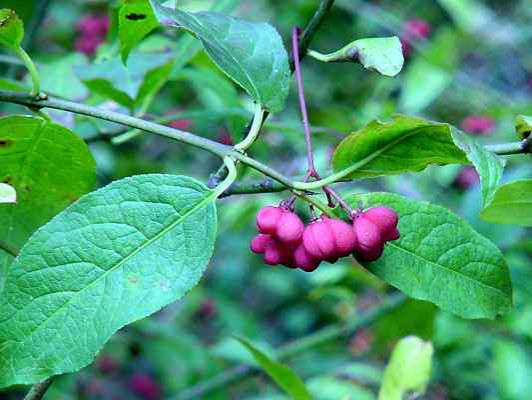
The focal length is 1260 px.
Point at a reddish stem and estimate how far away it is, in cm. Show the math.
Position in the image: (307, 127)
Edge pixels: (291, 31), (331, 207)
Span in the image = √((331 − 291)² + (207 − 31)²) = 180 px
True span ≈ 4.5 cm
Distance = focal length × true span / span in the image = 1260 × 4.5 / 180 = 31.5 cm
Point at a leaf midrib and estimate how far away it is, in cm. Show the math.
Position in the image: (118, 265)
Edge pixels: (2, 343), (214, 193)
Span in the image = √((214 − 2)² + (343 − 193)²) = 260 px
True span ≈ 6.5 cm
Distance = focal length × true span / span in the image = 1260 × 6.5 / 260 = 31.5 cm
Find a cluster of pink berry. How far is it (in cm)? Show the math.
Position in the image: (321, 237)
Edge pixels: (252, 241), (398, 233)
Span in the image = √((398 − 252)² + (241 − 233)²) = 146 px
True span ≈ 3.7 cm
Distance = focal length × true span / span in the image = 1260 × 3.7 / 146 = 31.9 cm
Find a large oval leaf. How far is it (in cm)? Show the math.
Position in the image: (414, 151)
Edge pixels: (338, 145), (502, 161)
Span in the image = √((502 − 338)² + (161 − 145)²) = 165 px
True span ≈ 4.1 cm
Distance = focal length × true span / span in the image = 1260 × 4.1 / 165 = 31.3 cm
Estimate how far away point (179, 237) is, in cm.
30.6
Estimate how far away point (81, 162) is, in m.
0.332
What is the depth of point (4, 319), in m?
0.297
